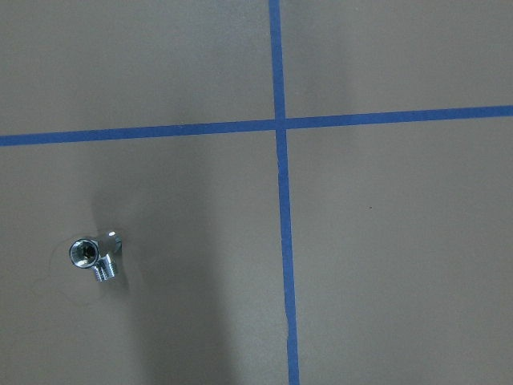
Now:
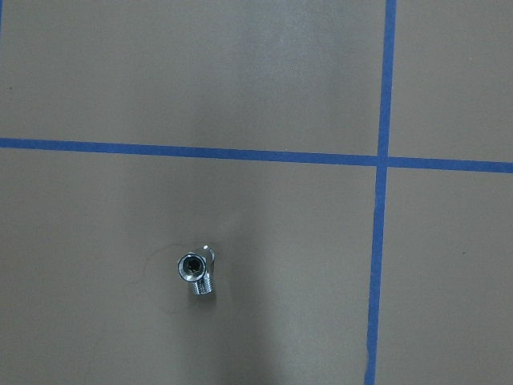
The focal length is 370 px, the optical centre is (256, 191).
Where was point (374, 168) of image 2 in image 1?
[273, 131]
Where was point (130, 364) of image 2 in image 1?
[48, 363]
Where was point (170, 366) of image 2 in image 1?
[89, 359]
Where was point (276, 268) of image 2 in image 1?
[185, 246]
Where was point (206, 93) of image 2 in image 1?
[92, 73]
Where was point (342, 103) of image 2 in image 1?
[233, 69]
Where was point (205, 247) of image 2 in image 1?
[111, 234]
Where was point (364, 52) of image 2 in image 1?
[249, 14]
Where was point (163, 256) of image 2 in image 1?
[68, 247]
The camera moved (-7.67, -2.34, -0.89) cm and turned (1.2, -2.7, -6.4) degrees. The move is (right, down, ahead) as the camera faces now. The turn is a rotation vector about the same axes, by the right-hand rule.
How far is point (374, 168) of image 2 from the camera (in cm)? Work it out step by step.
Same point in image 1: (273, 131)
Lens distortion: small
Without the rotation = (273, 131) rotated by (-1.2, 2.7, 6.4) degrees = (297, 142)
Shift in x = 297 - 374 = -77 px
Pixels from centre = 297 - 256 = 41 px
Depth = (focal length * move right - pixels from centre * move ahead) / shift = (370 * (-7.67) - 41 * (-0.89)) / (-77) = (-2837.9 - (-36.49)) / (-77) = -2801.41 / (-77) = 36.4 cm
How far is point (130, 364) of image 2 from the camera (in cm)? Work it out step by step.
Same point in image 1: (48, 363)
Lens distortion: small
Without the rotation = (48, 363) rotated by (-1.2, 2.7, 6.4) degrees = (51, 345)
Shift in x = 51 - 130 = -79 px
Pixels from centre = 51 - 256 = -205 px
Depth = (focal length * move right - pixels from centre * move ahead) / shift = (370 * (-7.67) - (-205) * (-0.89)) / (-79) = (-2837.9 - 182.45) / (-79) = -3020.35 / (-79) = 38.2 cm
